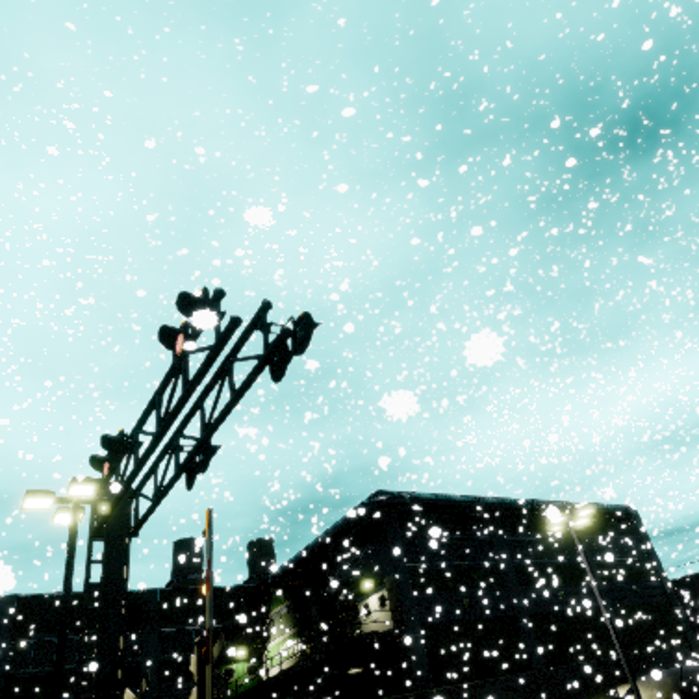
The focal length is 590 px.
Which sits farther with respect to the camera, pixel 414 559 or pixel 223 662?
pixel 223 662

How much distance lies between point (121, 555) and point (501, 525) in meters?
29.0

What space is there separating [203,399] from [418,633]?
23.3 metres

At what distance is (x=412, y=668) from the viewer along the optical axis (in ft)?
93.2

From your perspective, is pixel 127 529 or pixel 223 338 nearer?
pixel 223 338

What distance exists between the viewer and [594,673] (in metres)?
34.0

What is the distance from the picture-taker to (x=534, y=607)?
3471 centimetres

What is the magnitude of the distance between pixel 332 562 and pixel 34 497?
23754mm

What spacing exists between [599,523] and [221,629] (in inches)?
1089

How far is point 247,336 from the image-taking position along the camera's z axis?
1011 cm

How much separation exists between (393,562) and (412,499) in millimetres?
3355

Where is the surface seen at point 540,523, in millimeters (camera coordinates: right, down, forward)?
(12972, 11898, 39227)

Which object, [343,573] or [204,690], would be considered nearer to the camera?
[204,690]

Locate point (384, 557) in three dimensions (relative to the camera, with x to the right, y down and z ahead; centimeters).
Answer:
(201, 1122, 3183)

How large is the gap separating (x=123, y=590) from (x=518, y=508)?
2807 cm

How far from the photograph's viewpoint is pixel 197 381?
9.31 meters

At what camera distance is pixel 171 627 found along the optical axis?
3967cm

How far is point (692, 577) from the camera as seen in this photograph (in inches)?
2375

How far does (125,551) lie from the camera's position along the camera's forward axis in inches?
550

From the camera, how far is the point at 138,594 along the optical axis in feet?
131

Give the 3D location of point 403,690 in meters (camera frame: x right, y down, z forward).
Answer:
(2.73, 16.68, 29.00)

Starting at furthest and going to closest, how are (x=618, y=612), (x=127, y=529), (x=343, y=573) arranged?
1. (x=618, y=612)
2. (x=343, y=573)
3. (x=127, y=529)

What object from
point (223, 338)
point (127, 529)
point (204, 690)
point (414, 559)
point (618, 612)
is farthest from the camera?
point (618, 612)
